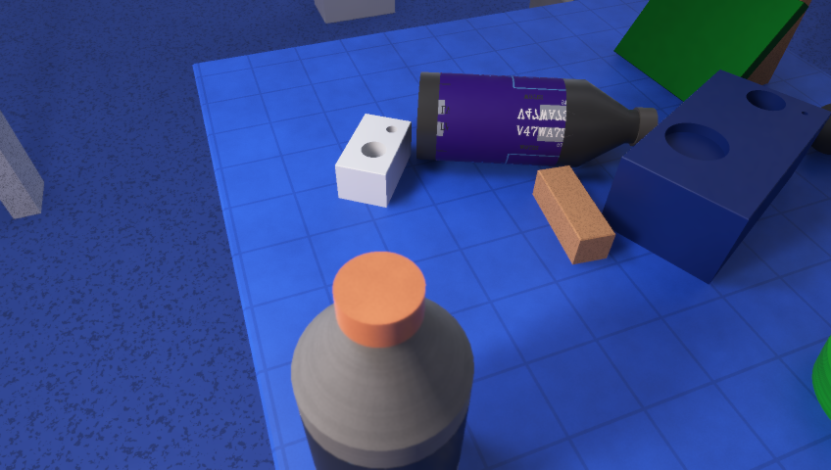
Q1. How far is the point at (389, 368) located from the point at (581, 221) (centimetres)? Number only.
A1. 23.6

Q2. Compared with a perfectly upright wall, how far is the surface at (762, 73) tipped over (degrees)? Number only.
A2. 0

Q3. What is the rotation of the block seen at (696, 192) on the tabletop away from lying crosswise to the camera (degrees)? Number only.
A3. 46

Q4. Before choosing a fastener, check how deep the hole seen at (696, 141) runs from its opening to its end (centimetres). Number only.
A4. 0.8

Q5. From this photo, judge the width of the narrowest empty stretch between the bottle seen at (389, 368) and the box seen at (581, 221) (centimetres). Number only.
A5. 15.0

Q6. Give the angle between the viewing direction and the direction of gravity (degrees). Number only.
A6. 43

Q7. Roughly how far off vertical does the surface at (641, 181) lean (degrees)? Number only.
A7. 0

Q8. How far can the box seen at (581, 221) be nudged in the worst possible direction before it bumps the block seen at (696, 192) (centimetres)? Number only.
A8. 1.1

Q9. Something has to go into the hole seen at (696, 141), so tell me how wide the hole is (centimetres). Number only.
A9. 4.2

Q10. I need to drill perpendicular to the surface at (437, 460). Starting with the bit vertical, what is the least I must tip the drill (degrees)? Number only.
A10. 90

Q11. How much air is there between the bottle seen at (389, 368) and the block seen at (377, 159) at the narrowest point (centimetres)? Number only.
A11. 16.0

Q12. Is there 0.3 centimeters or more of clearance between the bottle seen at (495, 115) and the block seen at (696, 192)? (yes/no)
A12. Yes

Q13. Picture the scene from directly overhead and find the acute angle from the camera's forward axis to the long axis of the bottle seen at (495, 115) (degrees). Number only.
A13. 87

